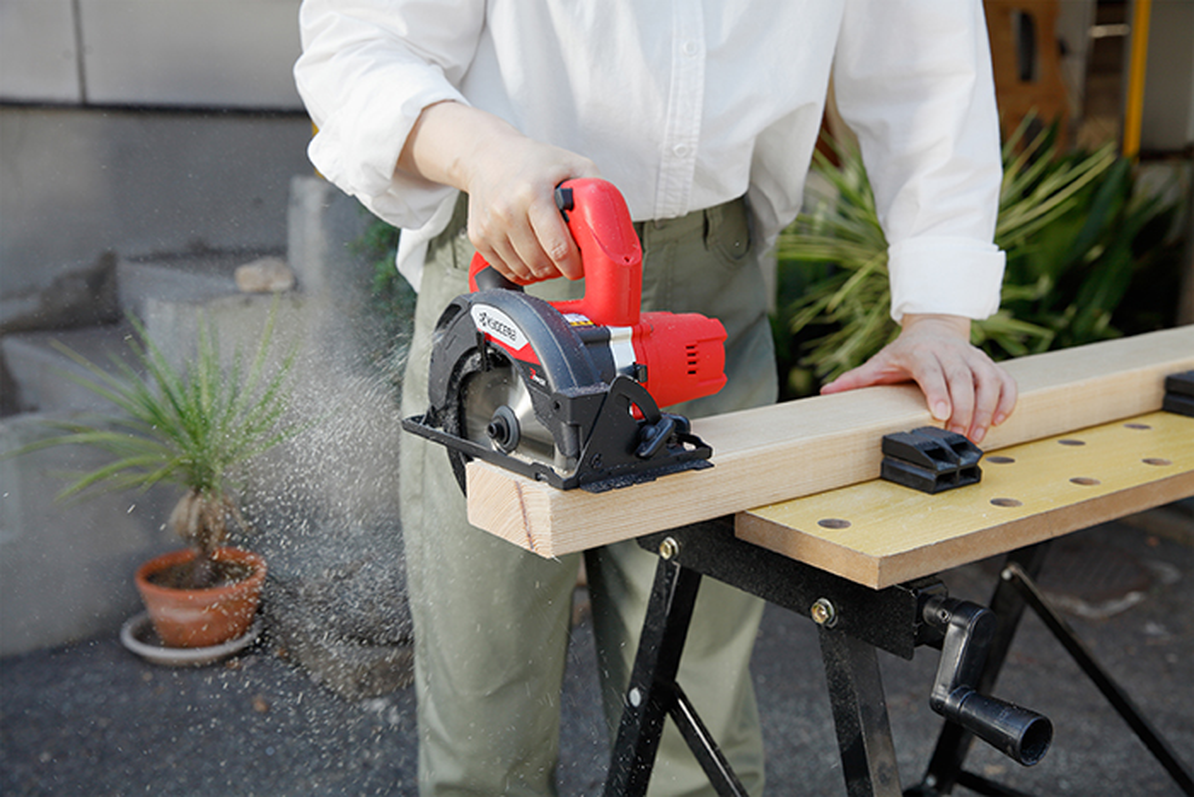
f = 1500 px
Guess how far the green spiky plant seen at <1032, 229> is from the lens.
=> Maybe 2.81 metres.
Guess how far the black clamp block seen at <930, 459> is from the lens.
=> Maybe 1.27 metres.
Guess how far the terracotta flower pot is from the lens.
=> Maybe 1.78 metres.
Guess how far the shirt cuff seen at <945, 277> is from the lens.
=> Maybe 1.49 metres.
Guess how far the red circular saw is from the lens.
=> Maybe 1.12 metres.
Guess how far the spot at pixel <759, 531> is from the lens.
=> Maybe 1.22 metres.
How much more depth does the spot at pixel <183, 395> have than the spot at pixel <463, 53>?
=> Something like 0.38 metres.
